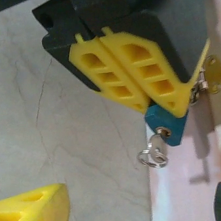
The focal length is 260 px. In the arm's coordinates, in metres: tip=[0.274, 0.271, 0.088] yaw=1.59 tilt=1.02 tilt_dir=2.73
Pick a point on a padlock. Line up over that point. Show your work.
Padlock: pixel (164, 127)
Going straight down, the gripper lands at: (68, 204)
Error right in the picture ~ 0.019 m
Error up in the picture ~ 0.032 m
Picture right, in the arm's axes = (cos(yaw), sin(yaw)) = (cos(1.59), sin(1.59)) = (-0.019, 1.000)
Picture up, in the arm's axes = (-sin(yaw), cos(yaw)) = (-1.000, -0.019)
Move = error right * picture right + error up * picture up = 0.019 * (-0.019, 1.000) + 0.032 * (-1.000, -0.019) = (-0.032, 0.018) m
Target = tip + move = (0.274, 0.271) + (-0.032, 0.018) = (0.242, 0.289) m
Distance to move = sqrt((-0.032)**2 + 0.018**2) = 0.037 m
Already lined up (within 0.02 m)? 0.037 >= 0.02, so no
